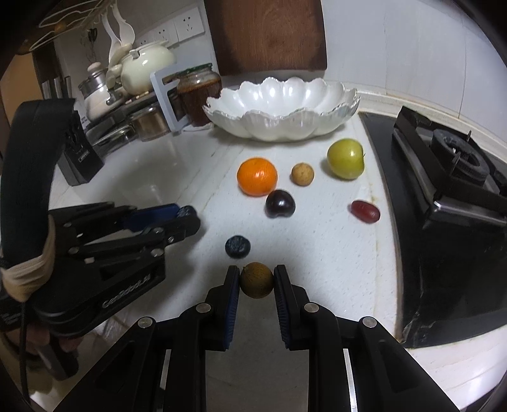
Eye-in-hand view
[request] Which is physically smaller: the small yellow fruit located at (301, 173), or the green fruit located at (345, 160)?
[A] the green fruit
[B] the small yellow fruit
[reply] B
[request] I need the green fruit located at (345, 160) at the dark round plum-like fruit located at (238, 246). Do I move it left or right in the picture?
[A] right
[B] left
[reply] B
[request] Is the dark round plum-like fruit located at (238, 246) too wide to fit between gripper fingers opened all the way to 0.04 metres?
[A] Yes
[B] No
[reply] B
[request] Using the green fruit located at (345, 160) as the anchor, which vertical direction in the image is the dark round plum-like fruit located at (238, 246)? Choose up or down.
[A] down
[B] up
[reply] A
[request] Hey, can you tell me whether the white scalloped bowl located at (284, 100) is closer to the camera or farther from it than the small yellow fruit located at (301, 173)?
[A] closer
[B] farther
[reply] B
